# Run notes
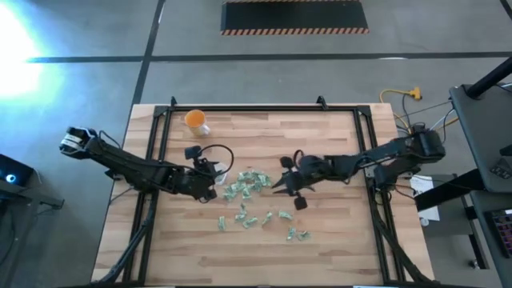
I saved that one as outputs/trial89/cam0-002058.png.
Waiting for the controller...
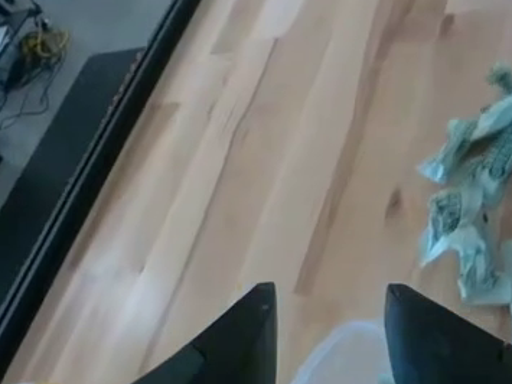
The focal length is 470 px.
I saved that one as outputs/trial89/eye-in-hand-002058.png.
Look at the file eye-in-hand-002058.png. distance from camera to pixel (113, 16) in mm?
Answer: 2721
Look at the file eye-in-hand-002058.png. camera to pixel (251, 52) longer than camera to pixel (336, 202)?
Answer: yes
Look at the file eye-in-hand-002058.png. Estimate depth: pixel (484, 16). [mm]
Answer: 313
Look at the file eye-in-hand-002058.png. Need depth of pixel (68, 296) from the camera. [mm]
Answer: 385
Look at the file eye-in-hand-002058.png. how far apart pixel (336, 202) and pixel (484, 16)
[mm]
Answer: 164
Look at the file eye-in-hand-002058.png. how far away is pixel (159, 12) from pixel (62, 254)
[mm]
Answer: 2295
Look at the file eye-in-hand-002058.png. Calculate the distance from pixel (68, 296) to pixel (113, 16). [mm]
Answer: 2642
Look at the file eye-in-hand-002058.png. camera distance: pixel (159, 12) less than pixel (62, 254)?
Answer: no
